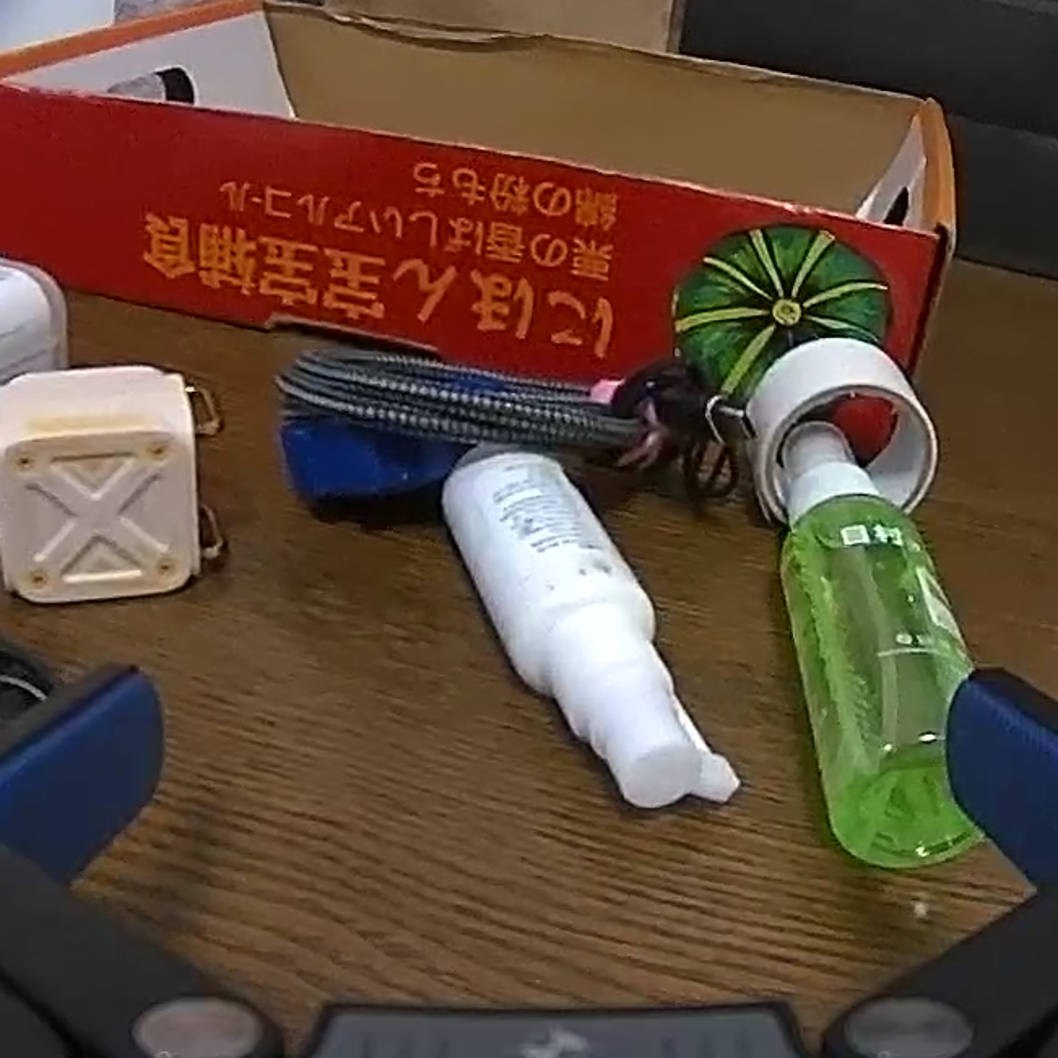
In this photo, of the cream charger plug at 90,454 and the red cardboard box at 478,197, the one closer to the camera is the cream charger plug.
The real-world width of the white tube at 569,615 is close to 2.8cm.
